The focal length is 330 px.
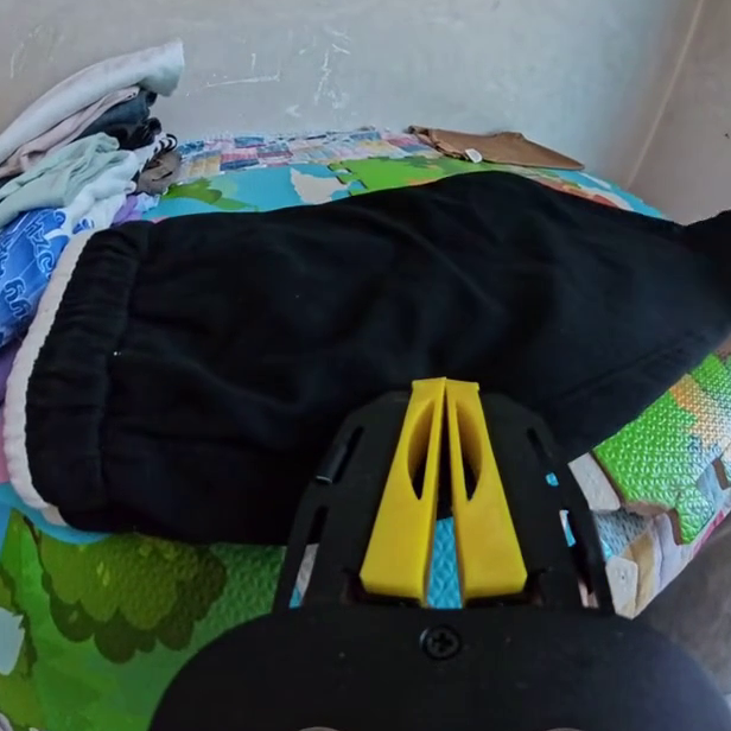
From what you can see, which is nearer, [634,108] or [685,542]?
[685,542]

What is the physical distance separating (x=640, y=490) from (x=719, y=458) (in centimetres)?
11.0

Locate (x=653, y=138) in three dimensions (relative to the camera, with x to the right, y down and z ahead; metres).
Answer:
(1.335, -1.186, 1.006)

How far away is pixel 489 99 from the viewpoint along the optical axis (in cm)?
83.0

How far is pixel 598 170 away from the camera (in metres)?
1.139

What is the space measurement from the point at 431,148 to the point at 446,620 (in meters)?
0.900

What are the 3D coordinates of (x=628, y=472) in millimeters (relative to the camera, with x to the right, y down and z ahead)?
(159, 68, 156)

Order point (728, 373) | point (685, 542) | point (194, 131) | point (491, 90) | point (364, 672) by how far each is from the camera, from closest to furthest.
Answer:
1. point (364, 672)
2. point (685, 542)
3. point (728, 373)
4. point (194, 131)
5. point (491, 90)

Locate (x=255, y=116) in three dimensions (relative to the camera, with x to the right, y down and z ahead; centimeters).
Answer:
(-32.2, -63.4, 72.9)

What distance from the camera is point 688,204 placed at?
971mm

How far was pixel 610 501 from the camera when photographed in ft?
0.486

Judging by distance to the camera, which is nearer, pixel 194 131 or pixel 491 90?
pixel 194 131

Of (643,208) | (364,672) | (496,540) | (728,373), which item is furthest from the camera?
(643,208)

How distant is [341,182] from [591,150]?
129.8 cm

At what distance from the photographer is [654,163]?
1.059 metres

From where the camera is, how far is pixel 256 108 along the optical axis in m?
0.712

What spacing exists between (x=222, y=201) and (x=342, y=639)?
54.5 centimetres

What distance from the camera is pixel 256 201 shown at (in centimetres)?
44.6

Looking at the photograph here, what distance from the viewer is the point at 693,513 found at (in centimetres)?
13.3

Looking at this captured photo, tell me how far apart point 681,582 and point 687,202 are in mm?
1735

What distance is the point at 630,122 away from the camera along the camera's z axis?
948 millimetres

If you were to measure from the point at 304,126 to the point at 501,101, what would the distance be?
2.096ft

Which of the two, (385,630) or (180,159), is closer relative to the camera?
(385,630)
